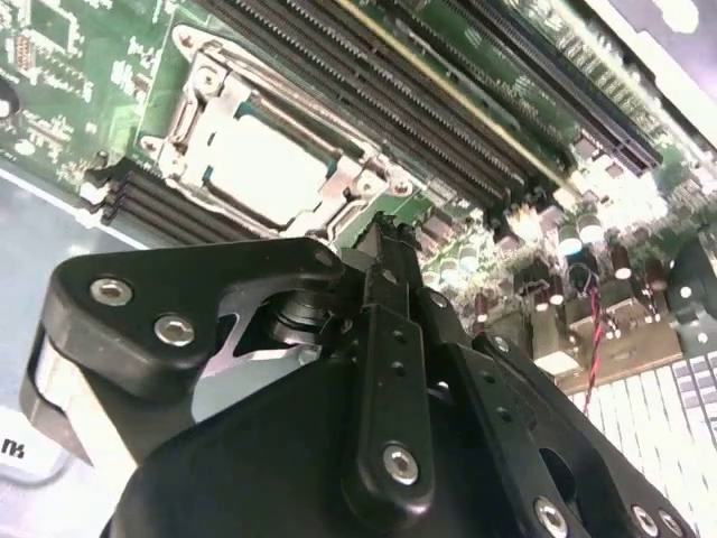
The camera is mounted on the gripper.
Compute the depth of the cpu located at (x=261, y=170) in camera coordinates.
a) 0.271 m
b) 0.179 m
b)

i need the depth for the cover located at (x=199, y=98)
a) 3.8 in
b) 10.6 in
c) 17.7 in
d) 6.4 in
d)

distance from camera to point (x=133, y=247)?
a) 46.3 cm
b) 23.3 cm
b)

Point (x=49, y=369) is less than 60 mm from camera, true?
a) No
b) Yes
a)

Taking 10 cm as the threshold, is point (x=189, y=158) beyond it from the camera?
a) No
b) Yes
b)

